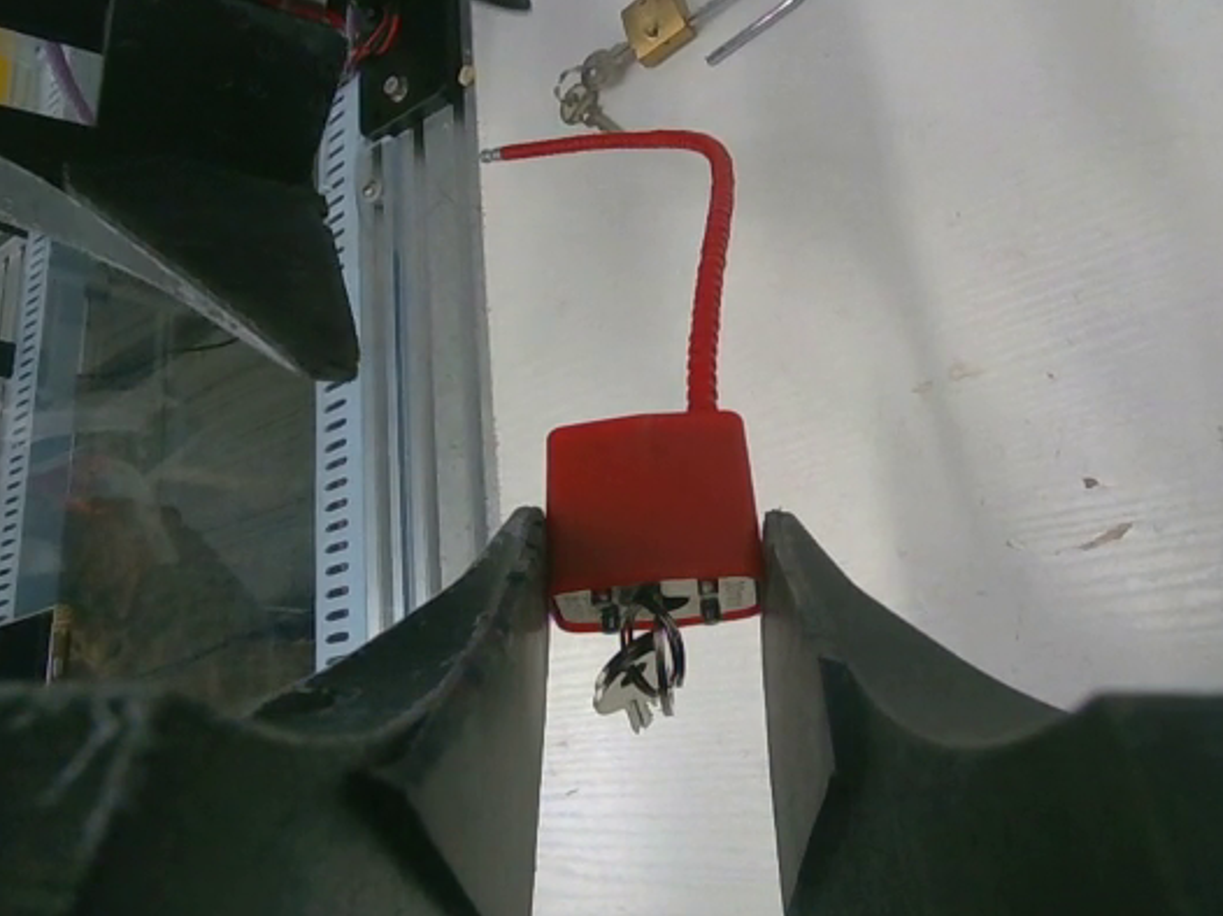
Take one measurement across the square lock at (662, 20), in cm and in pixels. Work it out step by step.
Actual span ~ 2.9 cm
Endpoints: (630, 45), (685, 3)
Span in pixels = sqrt((685 - 630)**2 + (45 - 3)**2) = 69 px
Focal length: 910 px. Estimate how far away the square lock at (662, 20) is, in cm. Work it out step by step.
Depth = focal length * actual span / span in pixels = 910 * 2.9 / 69 = 38.2 cm
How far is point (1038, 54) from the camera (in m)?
0.301
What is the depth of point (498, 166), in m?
0.435
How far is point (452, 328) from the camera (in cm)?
43.7
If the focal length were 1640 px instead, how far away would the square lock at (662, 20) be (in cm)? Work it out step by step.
Depth = focal length * actual span / span in pixels = 1640 * 2.9 / 69 = 68.9 cm
